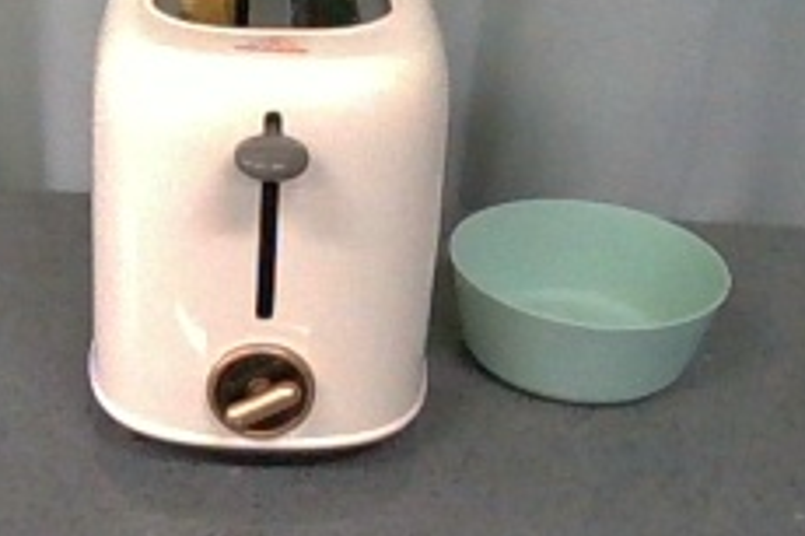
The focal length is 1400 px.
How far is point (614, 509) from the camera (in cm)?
53.2
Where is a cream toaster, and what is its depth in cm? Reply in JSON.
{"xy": [271, 145], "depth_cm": 45.4}
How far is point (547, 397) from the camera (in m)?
0.60
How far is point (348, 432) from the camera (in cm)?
53.2
